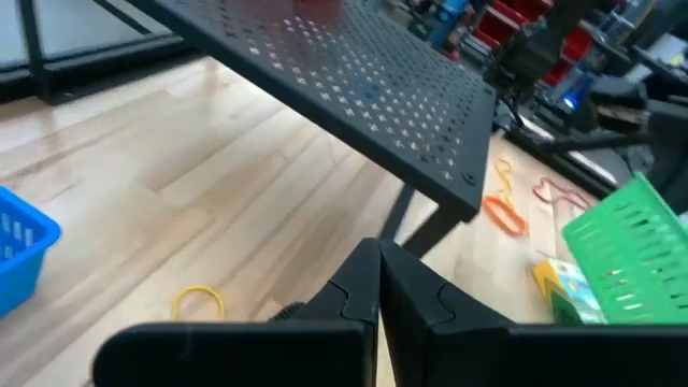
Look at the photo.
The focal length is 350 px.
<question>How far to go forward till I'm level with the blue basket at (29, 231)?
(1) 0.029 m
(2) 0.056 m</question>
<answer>2</answer>
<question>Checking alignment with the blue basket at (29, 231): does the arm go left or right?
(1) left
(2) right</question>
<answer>1</answer>
